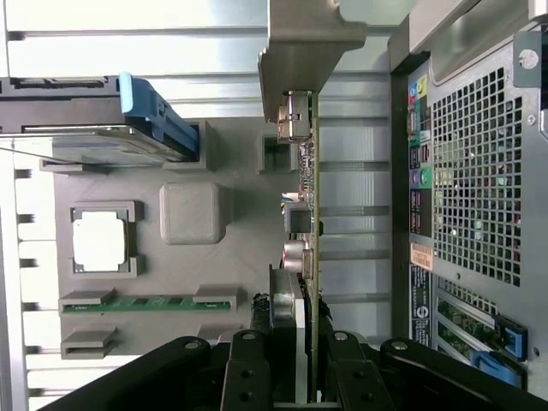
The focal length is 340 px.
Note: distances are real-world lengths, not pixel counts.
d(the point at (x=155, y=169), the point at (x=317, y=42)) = 235 mm.
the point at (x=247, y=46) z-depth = 295 mm.
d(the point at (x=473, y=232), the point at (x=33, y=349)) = 374 mm.
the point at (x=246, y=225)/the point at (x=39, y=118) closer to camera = The point at (x=39, y=118).
